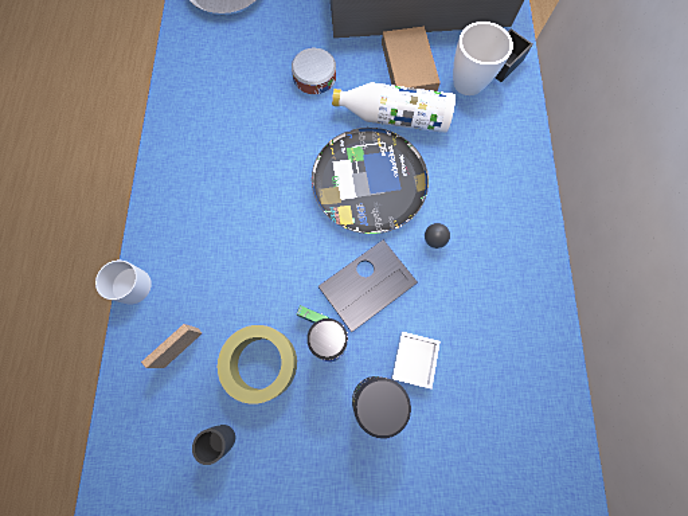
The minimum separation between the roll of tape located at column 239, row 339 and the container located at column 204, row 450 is 0.043 m.
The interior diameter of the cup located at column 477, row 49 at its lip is 0.083 m.
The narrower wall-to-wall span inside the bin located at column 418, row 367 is 0.051 m.
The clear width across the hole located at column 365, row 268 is 0.029 m.
